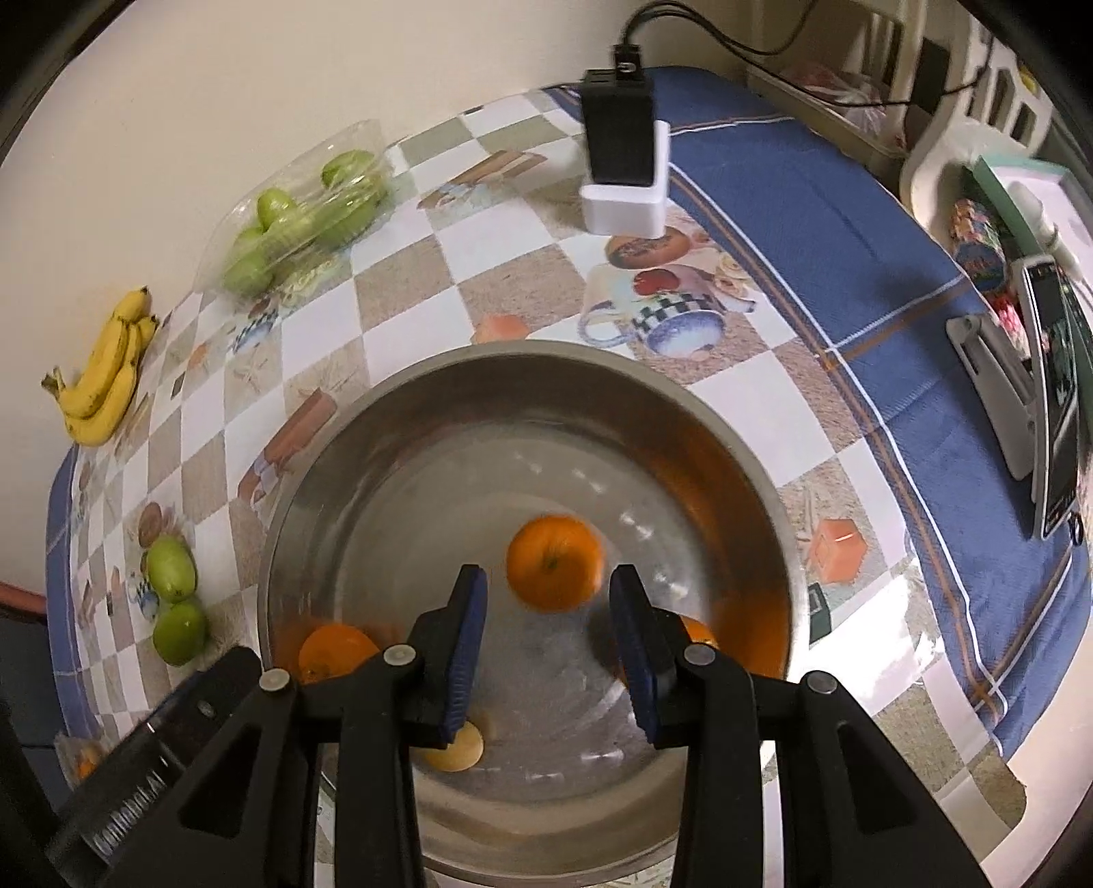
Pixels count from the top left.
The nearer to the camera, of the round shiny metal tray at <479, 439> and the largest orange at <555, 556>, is the largest orange.
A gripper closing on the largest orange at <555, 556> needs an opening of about 36 millimeters.
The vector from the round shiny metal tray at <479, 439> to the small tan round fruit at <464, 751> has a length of 141 millimeters.
